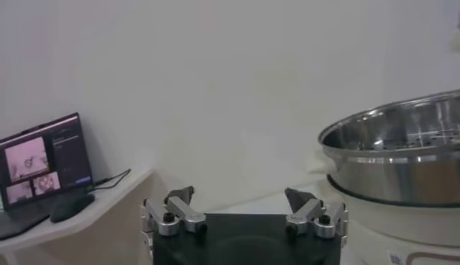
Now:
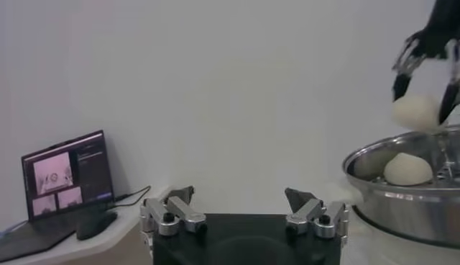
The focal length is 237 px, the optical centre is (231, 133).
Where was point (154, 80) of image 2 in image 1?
[131, 59]
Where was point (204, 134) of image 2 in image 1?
[184, 114]
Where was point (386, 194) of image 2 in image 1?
[358, 160]
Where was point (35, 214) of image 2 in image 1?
[10, 202]
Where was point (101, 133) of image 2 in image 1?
[77, 116]
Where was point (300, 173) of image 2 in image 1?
[282, 152]
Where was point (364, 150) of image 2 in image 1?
[341, 124]
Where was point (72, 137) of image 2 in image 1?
[47, 121]
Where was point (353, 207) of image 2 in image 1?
[328, 177]
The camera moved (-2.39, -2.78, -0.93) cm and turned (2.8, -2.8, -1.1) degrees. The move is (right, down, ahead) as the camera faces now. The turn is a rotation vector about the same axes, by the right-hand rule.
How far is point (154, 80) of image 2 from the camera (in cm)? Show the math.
Same point in image 1: (131, 59)
Lens distortion: small
With the camera's turn undone = (131, 59) rotated by (-2.8, 2.8, 1.1) degrees = (147, 71)
Shift in y = 71 - 80 = -9 px, too small to triangulate
Depth ~ 80.3 cm
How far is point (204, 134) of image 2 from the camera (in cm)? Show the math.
Same point in image 1: (184, 114)
Lens distortion: small
With the camera's turn undone = (184, 114) rotated by (-2.8, 2.8, 1.1) degrees = (196, 125)
Shift in y = 125 - 134 = -9 px, too small to triangulate
Depth ~ 79.2 cm
